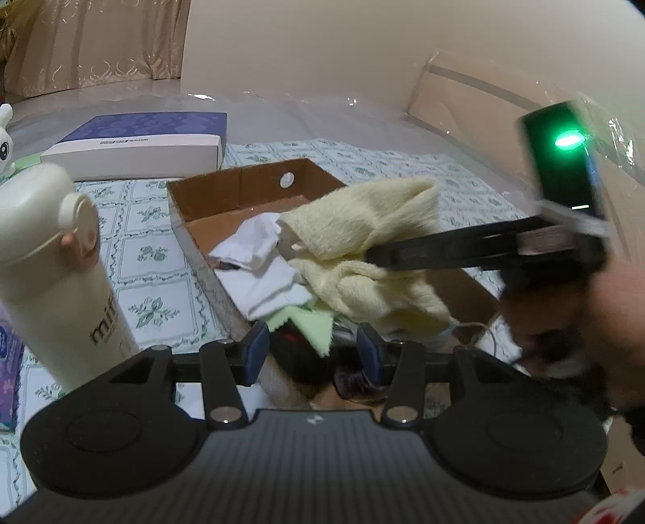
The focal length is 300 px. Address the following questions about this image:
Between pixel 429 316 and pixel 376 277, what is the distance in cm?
5.5

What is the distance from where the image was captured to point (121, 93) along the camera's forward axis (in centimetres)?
103.8

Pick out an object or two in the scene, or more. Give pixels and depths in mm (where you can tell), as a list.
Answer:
- white bottle (53, 262)
- pale yellow fluffy towel (363, 226): 228 mm
- open cardboard box (242, 181): 379 mm
- light green cloth (311, 327): 203 mm

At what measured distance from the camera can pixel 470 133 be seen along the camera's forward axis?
3.830 ft

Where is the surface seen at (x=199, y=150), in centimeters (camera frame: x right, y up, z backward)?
(-18.3, 16.6, -43.6)

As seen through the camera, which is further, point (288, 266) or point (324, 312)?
point (288, 266)

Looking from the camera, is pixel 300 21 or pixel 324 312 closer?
pixel 324 312

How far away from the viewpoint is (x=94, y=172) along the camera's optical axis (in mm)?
398

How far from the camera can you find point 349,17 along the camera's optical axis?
3.473ft

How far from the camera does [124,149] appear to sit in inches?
15.67

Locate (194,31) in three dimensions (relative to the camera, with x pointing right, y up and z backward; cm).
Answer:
(-48.1, 89.5, -88.7)

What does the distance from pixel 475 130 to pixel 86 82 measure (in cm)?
223.6

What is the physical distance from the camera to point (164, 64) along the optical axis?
139.1 cm

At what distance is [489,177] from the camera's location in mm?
859

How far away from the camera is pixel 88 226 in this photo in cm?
10.1

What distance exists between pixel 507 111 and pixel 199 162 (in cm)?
122.0

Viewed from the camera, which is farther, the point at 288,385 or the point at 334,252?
the point at 334,252

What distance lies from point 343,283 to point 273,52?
1.246 meters
